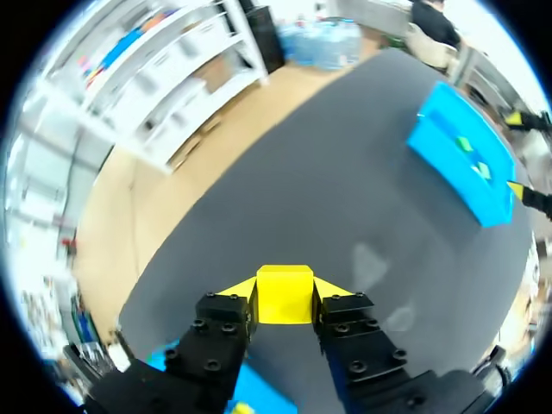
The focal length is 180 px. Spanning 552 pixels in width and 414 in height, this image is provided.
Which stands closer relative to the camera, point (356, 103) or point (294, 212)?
point (294, 212)

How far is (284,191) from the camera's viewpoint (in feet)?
0.845

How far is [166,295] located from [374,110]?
0.506 meters

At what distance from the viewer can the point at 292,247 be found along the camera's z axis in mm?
238

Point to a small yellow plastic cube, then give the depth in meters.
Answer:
(285,290), 0.099 meters

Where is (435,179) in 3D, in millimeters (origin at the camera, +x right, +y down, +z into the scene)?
(244, -50, 217)

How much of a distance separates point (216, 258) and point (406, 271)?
277 millimetres

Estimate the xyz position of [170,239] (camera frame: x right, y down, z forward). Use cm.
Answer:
(-20.4, 5.1, 27.6)

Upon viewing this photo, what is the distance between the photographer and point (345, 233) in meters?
0.229

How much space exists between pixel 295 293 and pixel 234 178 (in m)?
0.223

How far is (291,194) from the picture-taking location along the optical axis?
255mm

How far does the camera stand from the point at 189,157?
1239 millimetres

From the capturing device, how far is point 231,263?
9.76 inches

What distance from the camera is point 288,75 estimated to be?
1.278 metres

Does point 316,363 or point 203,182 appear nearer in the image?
point 316,363

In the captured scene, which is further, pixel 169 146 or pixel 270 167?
pixel 169 146

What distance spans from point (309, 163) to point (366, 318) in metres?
0.227

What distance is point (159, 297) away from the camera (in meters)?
0.257
